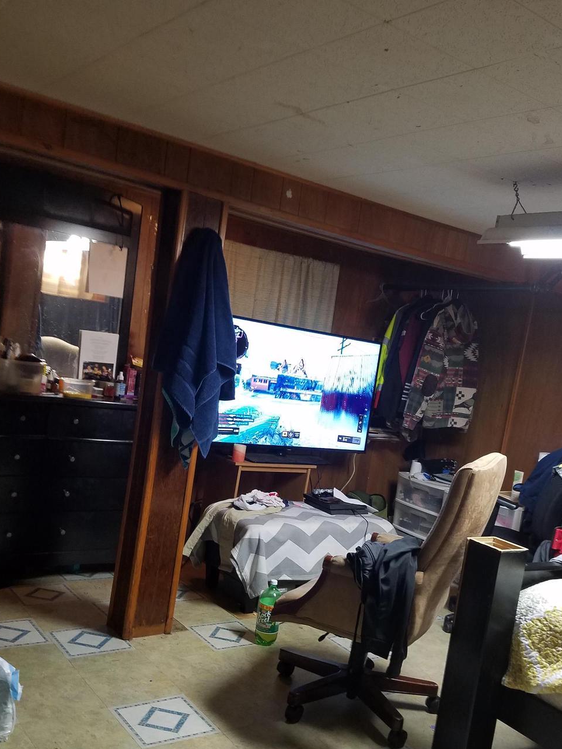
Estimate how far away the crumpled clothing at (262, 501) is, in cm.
410.5
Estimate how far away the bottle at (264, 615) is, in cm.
334.1
